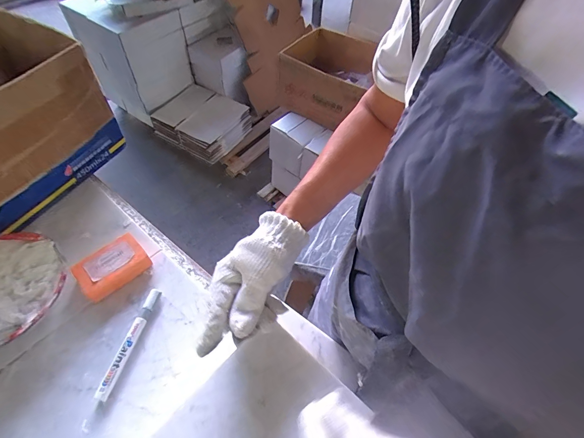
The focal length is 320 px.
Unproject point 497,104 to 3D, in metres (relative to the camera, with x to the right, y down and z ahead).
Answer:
(0.094, -0.052, 0.146)

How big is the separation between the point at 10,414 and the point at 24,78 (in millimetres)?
459

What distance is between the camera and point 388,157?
208mm

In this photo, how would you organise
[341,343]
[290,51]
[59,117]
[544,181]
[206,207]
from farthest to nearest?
[206,207] > [290,51] > [59,117] > [341,343] > [544,181]

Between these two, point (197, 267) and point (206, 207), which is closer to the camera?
point (197, 267)

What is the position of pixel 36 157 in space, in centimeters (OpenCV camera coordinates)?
(-41.4, -9.9, 52.0)

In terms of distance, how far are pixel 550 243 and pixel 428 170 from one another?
0.06 m

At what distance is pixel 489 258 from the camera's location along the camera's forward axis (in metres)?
0.16

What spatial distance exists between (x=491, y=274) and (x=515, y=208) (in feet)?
0.12

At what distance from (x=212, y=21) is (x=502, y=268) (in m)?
2.00

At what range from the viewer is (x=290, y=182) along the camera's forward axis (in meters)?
1.49

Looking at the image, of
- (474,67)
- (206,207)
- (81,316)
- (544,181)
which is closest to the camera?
(544,181)

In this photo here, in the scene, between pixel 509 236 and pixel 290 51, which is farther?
pixel 290 51

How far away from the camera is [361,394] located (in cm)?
33.3

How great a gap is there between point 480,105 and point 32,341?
0.56 meters

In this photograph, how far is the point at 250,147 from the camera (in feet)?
5.57

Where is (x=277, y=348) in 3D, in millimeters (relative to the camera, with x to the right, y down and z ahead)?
(-16, 147, 362)

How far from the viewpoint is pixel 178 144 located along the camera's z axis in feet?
5.57

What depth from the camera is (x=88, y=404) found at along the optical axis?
0.39 m

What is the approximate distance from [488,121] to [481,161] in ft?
0.06

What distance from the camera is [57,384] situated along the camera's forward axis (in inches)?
15.97

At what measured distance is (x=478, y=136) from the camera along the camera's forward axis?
0.15 meters

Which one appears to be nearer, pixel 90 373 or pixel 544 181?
pixel 544 181
